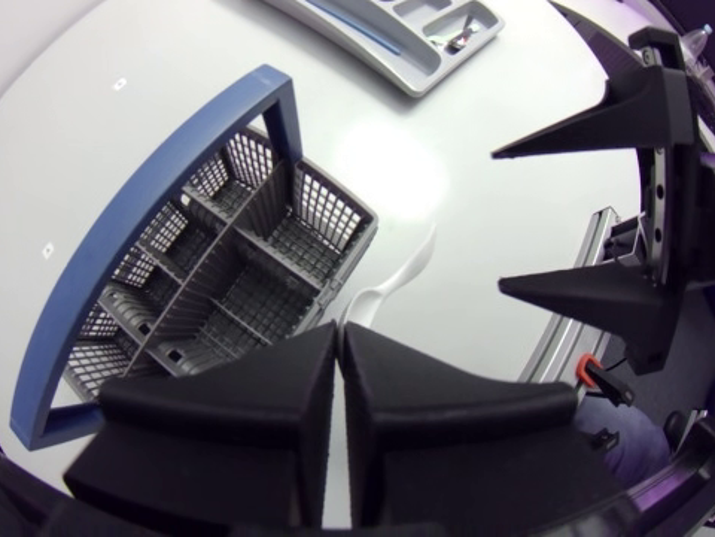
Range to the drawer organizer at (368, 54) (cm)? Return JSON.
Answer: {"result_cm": 33}
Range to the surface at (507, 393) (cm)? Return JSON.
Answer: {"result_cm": 4}
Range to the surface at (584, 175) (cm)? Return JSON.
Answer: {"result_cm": 41}
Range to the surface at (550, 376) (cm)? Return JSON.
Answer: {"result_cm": 30}
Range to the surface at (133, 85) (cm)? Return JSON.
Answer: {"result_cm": 32}
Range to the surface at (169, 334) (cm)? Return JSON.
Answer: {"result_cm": 20}
